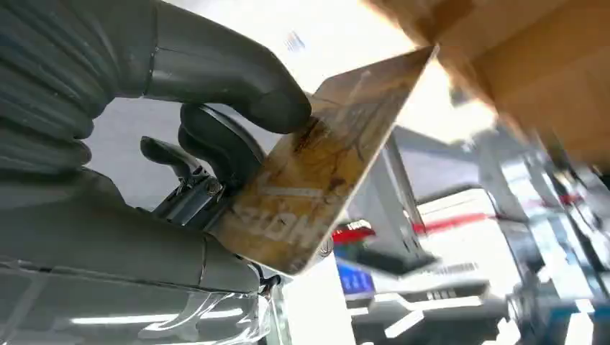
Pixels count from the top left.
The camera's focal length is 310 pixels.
depth of the spot at [552, 93] ... 15.1 cm
lens-to-spot at [513, 60] distance ... 15.9 cm
range to the spot at [457, 63] ... 14.8 cm
the spot at [284, 325] camera range ... 302.7 cm
the spot at [563, 65] distance from viewpoint ... 14.2 cm
the spot at [557, 18] depth from viewpoint ... 14.6 cm
depth of the spot at [539, 84] ... 14.8 cm
